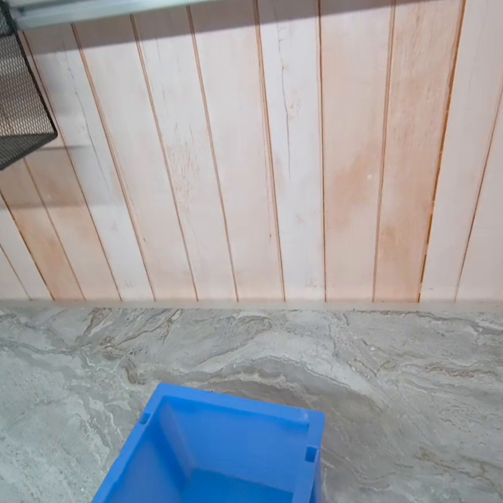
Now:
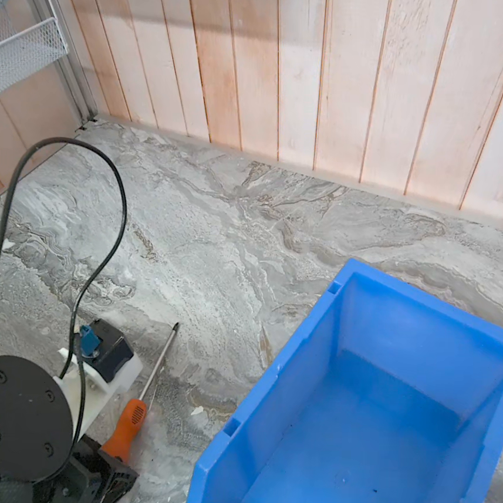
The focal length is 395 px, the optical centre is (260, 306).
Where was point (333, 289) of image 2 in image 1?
[144, 419]
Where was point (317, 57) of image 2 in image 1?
[125, 211]
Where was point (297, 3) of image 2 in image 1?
[92, 174]
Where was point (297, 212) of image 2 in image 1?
[139, 344]
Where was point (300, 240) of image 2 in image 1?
[144, 371]
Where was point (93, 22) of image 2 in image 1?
out of view
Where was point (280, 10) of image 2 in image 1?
[79, 181]
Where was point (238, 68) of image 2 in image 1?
[59, 233]
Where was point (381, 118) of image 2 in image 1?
[194, 245]
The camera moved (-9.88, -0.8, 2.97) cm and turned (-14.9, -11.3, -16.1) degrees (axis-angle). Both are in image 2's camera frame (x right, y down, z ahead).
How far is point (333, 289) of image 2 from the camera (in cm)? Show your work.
Same point in image 1: (144, 419)
Lens distortion: small, but non-square pixels can throw off triangulation
Depth ≈ 33.0 cm
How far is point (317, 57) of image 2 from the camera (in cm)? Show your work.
Same point in image 1: (125, 211)
Lens distortion: small, but non-square pixels can throw off triangulation
Depth ≈ 51.4 cm
